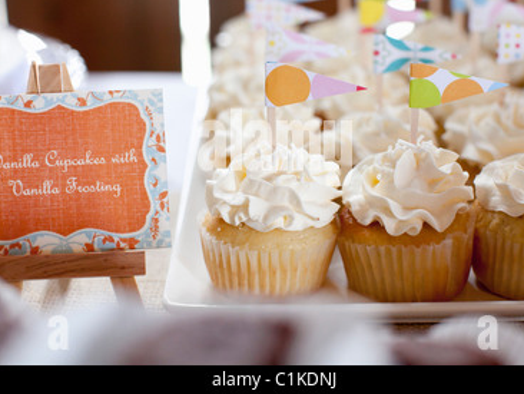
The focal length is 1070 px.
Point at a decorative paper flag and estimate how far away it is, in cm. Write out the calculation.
Position in the image: (444, 86)
Edge pixels: (410, 86), (507, 85)
Size in pixels = √((507 − 410)² + (86 − 85)²) = 97 px
Real size ≈ 4.9 cm
Distance from the camera = focal length × real size ÷ size in pixels = 1070 × 4.9 ÷ 97 = 54.1 cm
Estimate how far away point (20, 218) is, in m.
0.504
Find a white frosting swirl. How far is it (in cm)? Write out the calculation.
Position in the image: (275, 189)
Edge pixels: (206, 192), (338, 186)
Size in pixels = √((338 − 206)² + (192 − 186)²) = 132 px
Real size ≈ 6.5 cm
Distance from the camera = focal length × real size ÷ size in pixels = 1070 × 6.5 ÷ 132 = 52.7 cm
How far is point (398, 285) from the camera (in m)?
0.538
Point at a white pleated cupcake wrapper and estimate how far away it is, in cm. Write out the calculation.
Position in the image: (267, 267)
Edge pixels: (206, 264), (327, 270)
Size in pixels = √((327 − 206)² + (270 − 264)²) = 121 px
Real size ≈ 6.0 cm
Distance from the camera = focal length × real size ÷ size in pixels = 1070 × 6.0 ÷ 121 = 53.1 cm
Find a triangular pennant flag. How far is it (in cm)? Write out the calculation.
Position in the image: (301, 85)
Edge pixels: (267, 83), (365, 89)
Size in pixels = √((365 − 267)² + (89 − 83)²) = 98 px
Real size ≈ 4.9 cm
Distance from the camera = focal length × real size ÷ size in pixels = 1070 × 4.9 ÷ 98 = 53.5 cm
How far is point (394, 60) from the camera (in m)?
0.624
